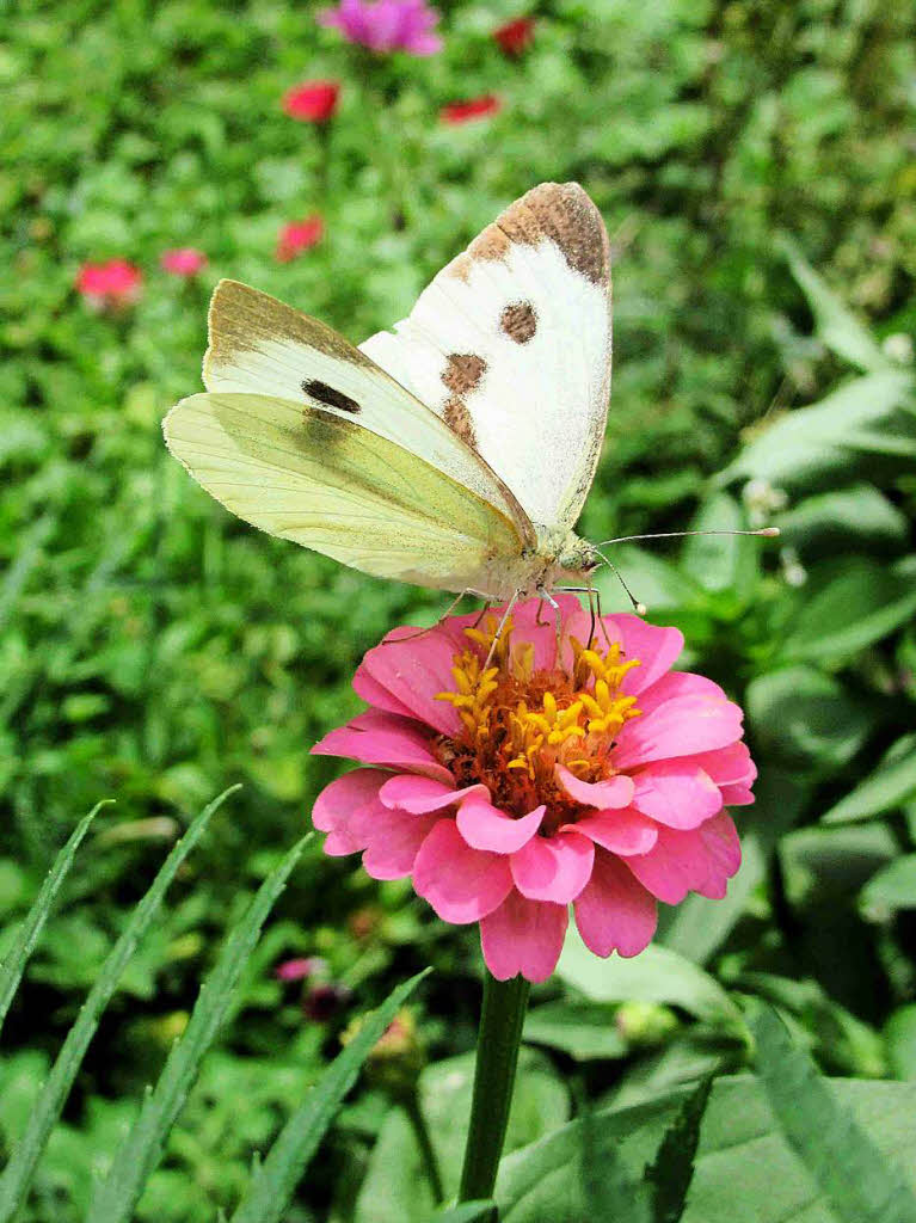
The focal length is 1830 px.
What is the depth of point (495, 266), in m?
0.253
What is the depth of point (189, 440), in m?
0.233
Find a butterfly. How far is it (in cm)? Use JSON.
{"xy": [424, 413], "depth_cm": 23.9}
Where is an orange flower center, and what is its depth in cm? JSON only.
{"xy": [535, 721], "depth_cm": 21.3}
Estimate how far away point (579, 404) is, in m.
0.249
